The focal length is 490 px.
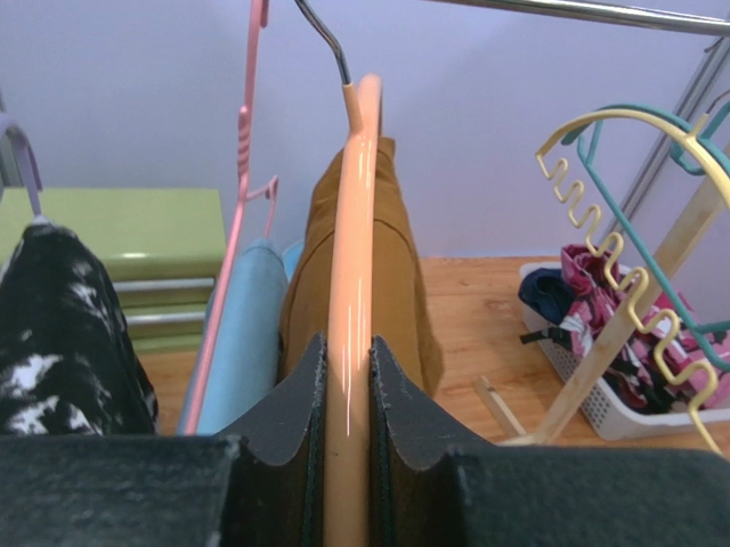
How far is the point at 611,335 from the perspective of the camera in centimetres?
54.5

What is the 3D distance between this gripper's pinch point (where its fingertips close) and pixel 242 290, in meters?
0.20

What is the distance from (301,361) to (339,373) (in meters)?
0.01

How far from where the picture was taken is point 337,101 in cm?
79.8

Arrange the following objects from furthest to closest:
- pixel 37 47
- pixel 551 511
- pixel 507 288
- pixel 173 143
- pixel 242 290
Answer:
pixel 507 288
pixel 173 143
pixel 37 47
pixel 242 290
pixel 551 511

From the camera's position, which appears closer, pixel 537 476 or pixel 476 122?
pixel 537 476

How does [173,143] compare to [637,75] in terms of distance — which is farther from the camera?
[637,75]

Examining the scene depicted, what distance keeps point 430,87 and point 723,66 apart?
0.58 meters

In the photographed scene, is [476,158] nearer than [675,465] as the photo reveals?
No

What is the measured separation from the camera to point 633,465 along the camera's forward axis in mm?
33

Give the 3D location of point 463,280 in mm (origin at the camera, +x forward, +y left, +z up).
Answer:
(1015, -201, -15)

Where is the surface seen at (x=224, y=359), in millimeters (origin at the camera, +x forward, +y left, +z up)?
(292, 84, -51)

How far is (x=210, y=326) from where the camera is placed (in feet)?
1.04

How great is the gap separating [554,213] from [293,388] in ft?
3.60

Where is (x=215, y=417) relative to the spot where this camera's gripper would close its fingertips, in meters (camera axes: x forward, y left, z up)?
(0.116, 0.077, -0.059)

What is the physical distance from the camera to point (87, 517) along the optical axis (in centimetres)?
3.0

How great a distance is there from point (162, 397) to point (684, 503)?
0.72 meters

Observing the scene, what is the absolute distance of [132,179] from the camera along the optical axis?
2.554 ft

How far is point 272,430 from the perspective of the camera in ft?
0.26

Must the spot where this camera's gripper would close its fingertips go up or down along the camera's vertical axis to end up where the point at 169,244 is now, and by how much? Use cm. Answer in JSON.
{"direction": "up", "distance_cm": 5.8}

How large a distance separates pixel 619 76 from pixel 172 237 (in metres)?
0.84

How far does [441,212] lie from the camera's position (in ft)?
3.29

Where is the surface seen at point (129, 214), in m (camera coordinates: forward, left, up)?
(0.655, 0.318, 0.079)

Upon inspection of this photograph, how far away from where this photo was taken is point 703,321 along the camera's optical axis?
991mm

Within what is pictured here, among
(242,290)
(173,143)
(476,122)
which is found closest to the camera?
(242,290)

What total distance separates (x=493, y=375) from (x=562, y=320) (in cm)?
15.5

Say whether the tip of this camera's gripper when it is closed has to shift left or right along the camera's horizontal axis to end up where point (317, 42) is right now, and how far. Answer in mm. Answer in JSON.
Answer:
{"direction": "left", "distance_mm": 67}
